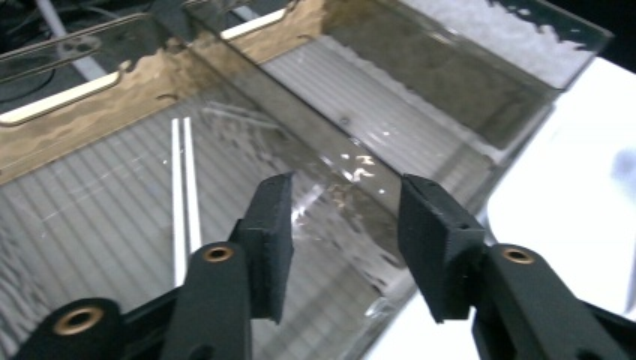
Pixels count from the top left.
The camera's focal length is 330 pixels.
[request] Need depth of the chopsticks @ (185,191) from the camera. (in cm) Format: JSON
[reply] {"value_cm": 24.3}
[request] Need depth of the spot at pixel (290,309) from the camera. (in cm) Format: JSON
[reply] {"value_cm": 20.6}
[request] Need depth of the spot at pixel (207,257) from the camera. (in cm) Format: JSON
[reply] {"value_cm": 6.8}
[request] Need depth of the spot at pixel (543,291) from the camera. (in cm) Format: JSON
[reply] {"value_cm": 5.7}
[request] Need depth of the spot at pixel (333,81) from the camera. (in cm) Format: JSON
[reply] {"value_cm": 34.0}
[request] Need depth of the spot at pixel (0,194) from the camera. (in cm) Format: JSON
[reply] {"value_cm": 22.4}
